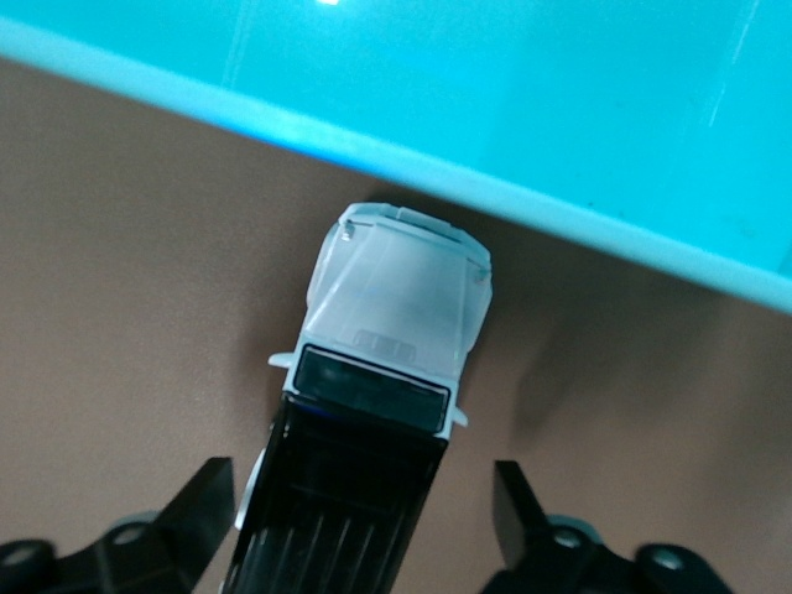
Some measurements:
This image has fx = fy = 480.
Input: What is the Euclidean distance from the gripper fingertips to the jeep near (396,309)?
Output: roughly 7.0 centimeters
